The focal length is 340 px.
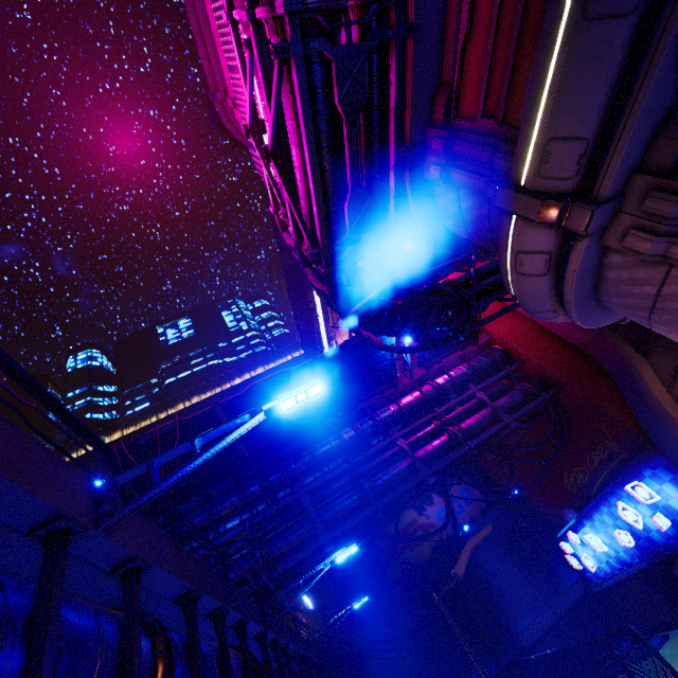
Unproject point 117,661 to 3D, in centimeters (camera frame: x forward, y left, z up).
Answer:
(385, 252, -367)

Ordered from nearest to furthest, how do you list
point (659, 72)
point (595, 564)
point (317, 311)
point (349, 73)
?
point (659, 72), point (349, 73), point (595, 564), point (317, 311)

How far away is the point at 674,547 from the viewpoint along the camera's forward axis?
1447cm

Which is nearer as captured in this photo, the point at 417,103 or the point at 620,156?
the point at 620,156

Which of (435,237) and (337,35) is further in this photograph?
(435,237)

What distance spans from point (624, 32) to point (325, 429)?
15.8 m

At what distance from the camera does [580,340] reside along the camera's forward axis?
17000 mm

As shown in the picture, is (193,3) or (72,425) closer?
(72,425)

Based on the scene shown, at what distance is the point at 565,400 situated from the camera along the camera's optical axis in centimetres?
1744

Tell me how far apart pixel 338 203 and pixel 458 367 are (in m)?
13.8

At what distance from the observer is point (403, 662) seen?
19.3 metres

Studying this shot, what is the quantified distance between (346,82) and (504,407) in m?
15.7

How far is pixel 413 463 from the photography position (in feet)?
50.6

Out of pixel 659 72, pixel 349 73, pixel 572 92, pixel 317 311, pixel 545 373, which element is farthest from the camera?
pixel 317 311

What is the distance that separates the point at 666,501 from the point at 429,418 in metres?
9.90

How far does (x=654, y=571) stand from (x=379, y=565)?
51.1 ft

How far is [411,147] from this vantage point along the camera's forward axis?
8.33 meters

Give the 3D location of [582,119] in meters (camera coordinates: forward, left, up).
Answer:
(4.86, -3.49, 3.15)

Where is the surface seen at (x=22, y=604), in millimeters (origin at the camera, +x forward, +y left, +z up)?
(3070, 2864, -2403)

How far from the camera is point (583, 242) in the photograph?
572 centimetres

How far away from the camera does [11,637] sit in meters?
2.81

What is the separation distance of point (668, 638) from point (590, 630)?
488cm

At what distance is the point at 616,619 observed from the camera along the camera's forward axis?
68.6 ft
